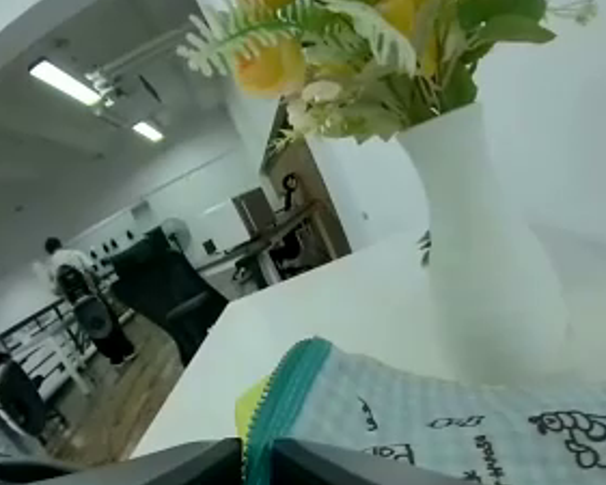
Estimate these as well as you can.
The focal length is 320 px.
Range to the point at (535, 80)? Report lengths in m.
0.472 m.
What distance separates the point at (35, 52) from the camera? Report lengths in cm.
215.0 cm.
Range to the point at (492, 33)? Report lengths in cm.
13.9 cm.
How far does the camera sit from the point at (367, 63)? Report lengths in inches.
5.6 in.
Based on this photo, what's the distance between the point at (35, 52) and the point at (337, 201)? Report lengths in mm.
3013 mm.
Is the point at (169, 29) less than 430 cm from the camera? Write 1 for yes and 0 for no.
1
